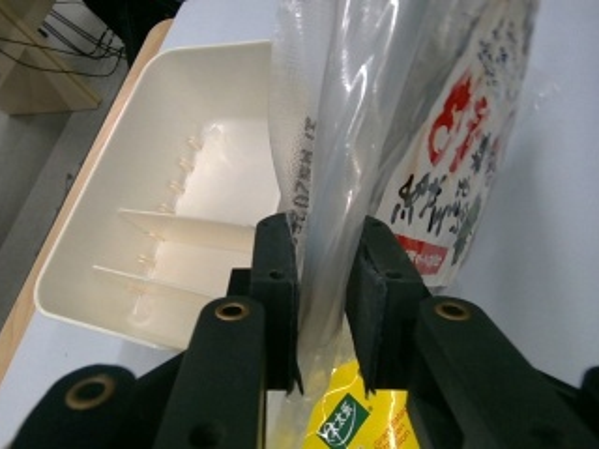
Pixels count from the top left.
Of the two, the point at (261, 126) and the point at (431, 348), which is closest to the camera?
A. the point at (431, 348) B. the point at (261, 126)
A.
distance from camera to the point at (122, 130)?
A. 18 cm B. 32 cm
B.
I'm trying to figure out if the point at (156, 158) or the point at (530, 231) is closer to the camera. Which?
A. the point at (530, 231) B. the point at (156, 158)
A.
